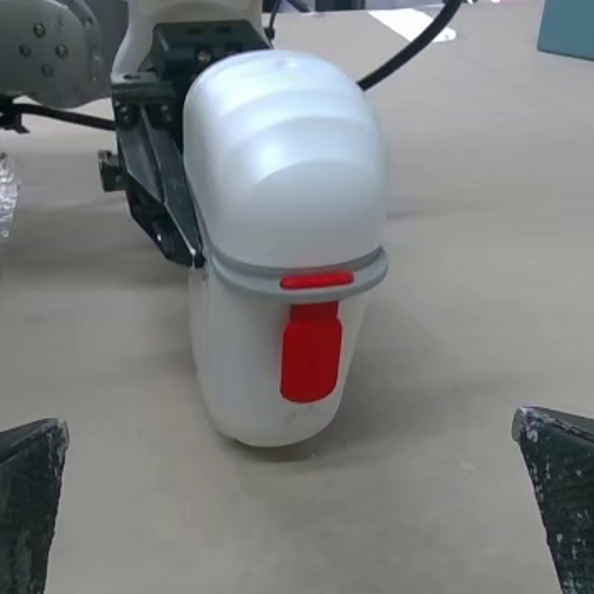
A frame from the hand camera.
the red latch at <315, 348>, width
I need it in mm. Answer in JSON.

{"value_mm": 14}

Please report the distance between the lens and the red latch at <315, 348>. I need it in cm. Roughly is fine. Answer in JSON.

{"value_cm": 16}

